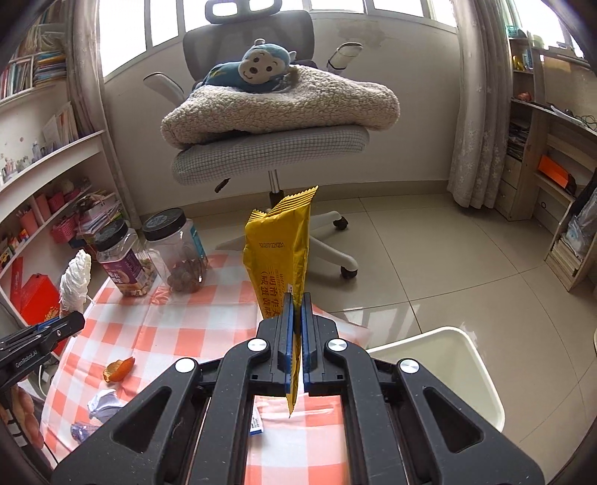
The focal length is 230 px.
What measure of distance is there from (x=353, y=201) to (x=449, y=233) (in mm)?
552

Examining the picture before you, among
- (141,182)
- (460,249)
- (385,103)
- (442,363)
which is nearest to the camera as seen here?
(442,363)

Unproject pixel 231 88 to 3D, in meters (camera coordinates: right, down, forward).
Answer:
(-0.153, -0.358, 0.428)

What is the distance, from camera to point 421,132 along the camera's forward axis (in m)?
1.05

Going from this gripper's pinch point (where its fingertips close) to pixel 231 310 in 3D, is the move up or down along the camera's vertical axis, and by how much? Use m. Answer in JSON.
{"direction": "down", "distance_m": 0.085}

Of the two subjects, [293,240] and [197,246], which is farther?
[197,246]

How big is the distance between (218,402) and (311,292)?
2.362ft

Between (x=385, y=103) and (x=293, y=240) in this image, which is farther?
(x=385, y=103)

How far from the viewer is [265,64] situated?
1.258ft

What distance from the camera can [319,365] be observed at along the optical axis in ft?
0.24

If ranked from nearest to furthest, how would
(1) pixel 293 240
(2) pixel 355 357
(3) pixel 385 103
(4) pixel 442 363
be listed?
(2) pixel 355 357 < (1) pixel 293 240 < (4) pixel 442 363 < (3) pixel 385 103

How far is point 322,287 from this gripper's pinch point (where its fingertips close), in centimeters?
65.4

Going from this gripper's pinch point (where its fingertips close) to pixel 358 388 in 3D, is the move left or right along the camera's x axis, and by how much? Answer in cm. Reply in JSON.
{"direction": "right", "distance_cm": 1.6}

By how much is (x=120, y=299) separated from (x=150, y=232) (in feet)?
0.81

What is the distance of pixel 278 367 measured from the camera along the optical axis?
0.07m

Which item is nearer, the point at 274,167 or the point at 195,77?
the point at 274,167

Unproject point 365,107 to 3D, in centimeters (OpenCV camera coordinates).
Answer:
(14.6, -29.5, 41.9)

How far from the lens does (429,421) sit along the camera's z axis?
0.04 meters

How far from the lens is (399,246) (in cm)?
89.4

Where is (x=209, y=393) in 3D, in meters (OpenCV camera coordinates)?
(-0.031, 0.052, 0.064)

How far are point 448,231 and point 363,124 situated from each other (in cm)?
76.2

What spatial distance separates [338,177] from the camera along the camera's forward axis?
1230 mm

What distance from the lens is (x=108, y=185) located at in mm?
1043

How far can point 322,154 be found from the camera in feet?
1.48

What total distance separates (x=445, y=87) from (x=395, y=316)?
1248 millimetres

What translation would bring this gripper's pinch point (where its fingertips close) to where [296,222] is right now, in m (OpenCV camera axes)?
(-0.002, -0.049, 0.001)

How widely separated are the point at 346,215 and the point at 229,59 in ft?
2.98
